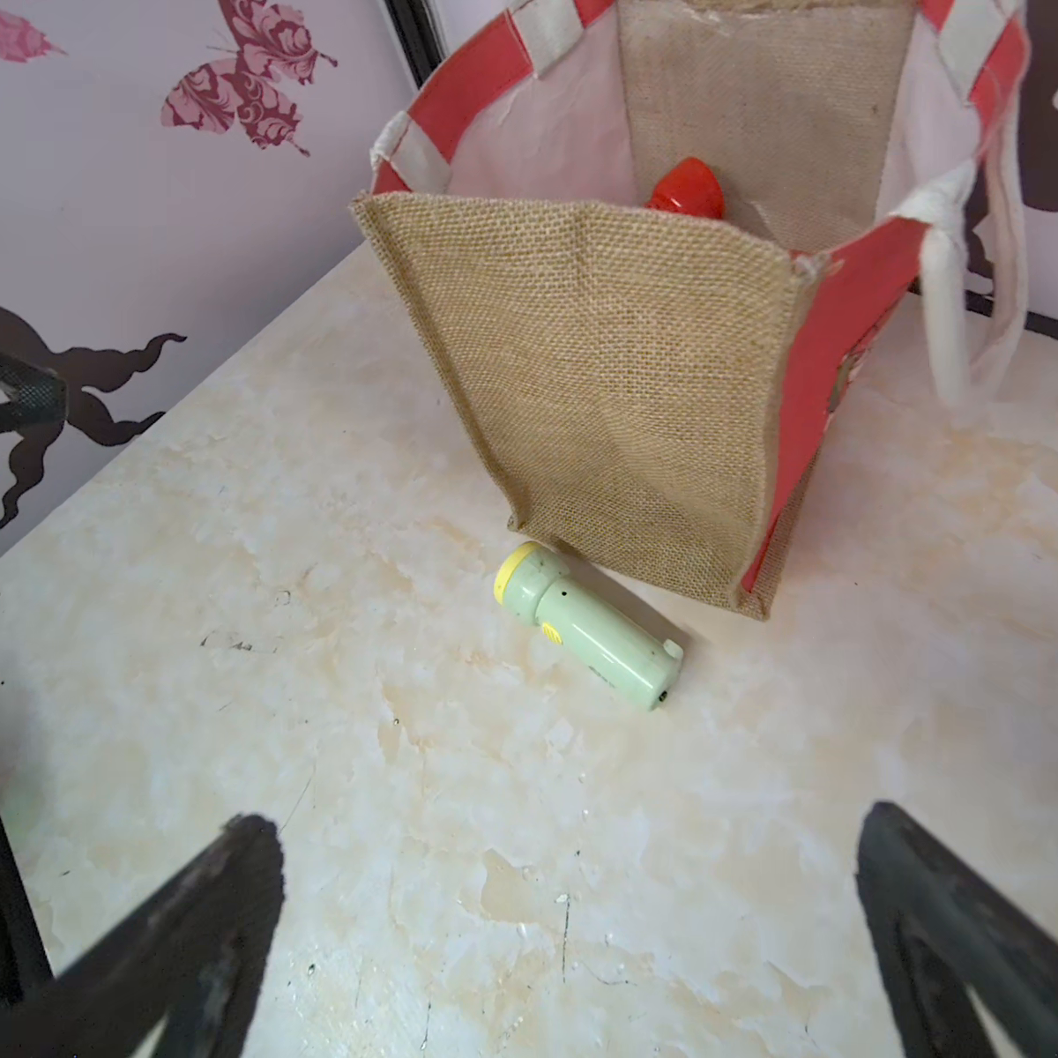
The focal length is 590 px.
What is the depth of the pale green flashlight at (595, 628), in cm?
34.5
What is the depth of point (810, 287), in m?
0.174
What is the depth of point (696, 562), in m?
0.367
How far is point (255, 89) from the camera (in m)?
0.597
